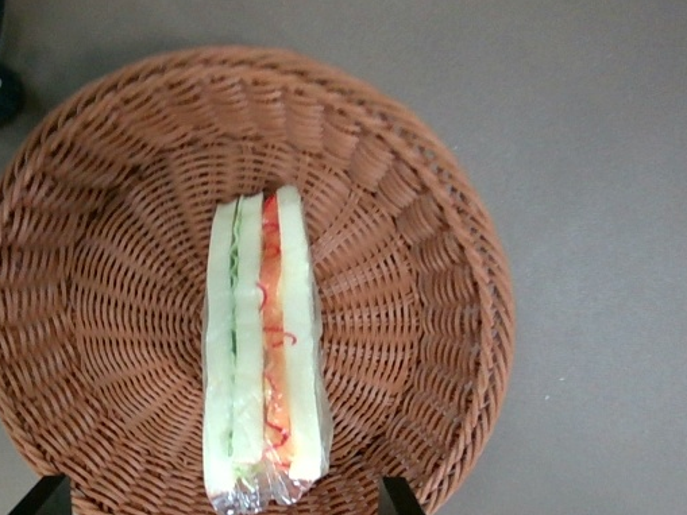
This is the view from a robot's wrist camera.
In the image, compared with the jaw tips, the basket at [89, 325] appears higher.
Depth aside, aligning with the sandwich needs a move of 1.2 centimetres to the right and 2.2 centimetres up.
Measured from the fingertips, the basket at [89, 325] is 20.2 centimetres away.
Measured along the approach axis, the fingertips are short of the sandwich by 8.8 centimetres.
